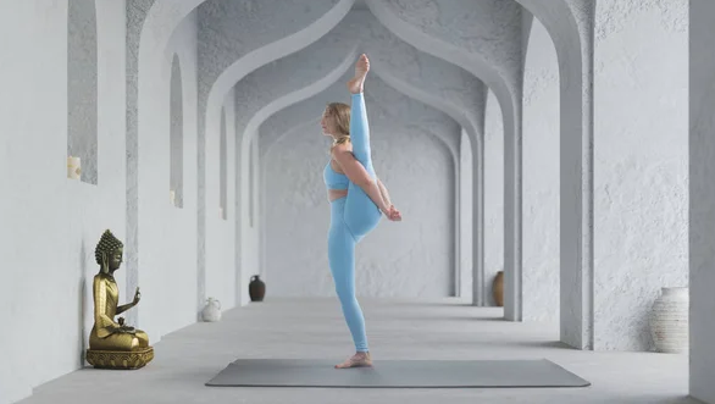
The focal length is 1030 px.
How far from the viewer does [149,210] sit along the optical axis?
9.10 meters

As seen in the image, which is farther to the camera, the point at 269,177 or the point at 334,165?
the point at 269,177

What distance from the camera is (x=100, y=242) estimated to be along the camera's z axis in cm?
719

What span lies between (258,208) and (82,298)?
1169 centimetres

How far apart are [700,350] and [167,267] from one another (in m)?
5.90

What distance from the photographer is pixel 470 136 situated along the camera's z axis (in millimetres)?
16432

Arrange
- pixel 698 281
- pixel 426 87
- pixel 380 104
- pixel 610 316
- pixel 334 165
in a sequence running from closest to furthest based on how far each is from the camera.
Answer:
pixel 698 281 < pixel 334 165 < pixel 610 316 < pixel 426 87 < pixel 380 104

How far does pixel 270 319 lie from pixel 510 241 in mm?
3114

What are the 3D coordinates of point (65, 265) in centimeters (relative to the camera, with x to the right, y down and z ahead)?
(-191, 41, 676)

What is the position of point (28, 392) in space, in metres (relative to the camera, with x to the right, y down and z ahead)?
(-1.82, 1.05, 5.72)

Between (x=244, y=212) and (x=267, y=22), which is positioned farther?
(x=244, y=212)

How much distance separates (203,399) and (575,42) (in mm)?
4913

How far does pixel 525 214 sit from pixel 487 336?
2546 millimetres

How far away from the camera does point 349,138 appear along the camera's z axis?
22.5 ft

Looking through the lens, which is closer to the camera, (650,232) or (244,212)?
(650,232)

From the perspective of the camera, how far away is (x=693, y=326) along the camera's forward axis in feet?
19.2

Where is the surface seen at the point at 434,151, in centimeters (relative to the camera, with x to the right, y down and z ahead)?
(152, -98, 2023)

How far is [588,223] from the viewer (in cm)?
862

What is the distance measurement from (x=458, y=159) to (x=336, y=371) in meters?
13.3

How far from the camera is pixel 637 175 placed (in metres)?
8.58

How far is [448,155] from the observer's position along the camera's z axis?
2031 centimetres

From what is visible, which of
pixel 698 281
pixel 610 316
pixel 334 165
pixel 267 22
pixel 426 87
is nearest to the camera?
pixel 698 281

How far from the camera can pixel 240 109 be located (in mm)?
15135
